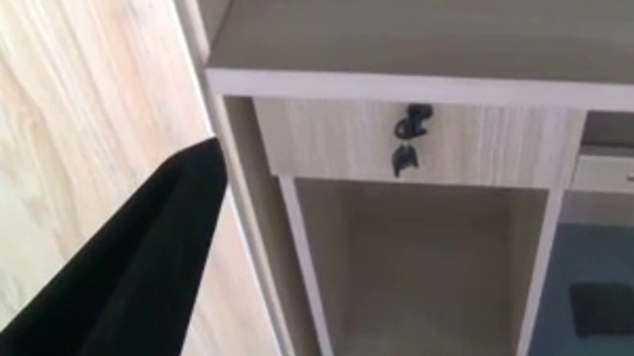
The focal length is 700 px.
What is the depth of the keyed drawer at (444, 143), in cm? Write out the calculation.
True span: about 27.3 cm
Endpoints: (264, 137), (576, 149)
Apparent span = sqrt((576 - 264)^2 + (149 - 137)^2) = 312 px
Depth = focal length * true span / apparent span = 700 * 27.3 / 312 = 61.2 cm
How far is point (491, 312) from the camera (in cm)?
100.3
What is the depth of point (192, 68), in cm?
54.8
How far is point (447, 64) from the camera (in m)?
0.555
